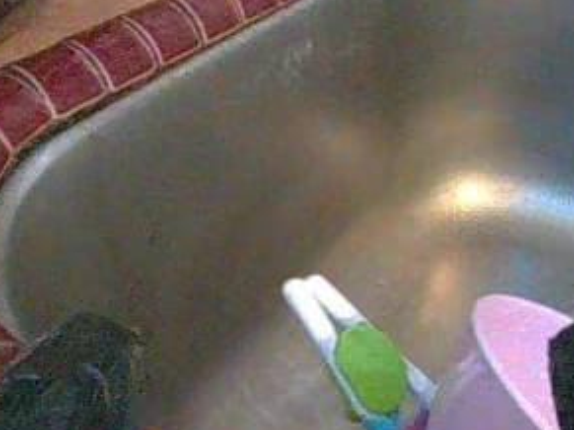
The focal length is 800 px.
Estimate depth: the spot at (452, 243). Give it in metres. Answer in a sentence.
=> Along the camera's viewing axis, the spot at (452, 243) is 0.362 metres out.
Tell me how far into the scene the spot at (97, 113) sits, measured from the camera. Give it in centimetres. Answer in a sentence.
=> The range from the camera to the spot at (97, 113) is 21.4 centimetres.
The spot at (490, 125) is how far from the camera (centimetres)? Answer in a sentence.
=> The z-distance from the camera to the spot at (490, 125) is 36.8 centimetres.
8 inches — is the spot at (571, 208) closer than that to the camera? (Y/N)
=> N
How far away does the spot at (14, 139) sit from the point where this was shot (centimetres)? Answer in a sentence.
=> The spot at (14, 139) sits 19.0 centimetres from the camera.
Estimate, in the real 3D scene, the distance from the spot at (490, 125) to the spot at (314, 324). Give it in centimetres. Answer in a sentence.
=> The real-world distance between the spot at (490, 125) and the spot at (314, 324) is approximately 18.0 centimetres.
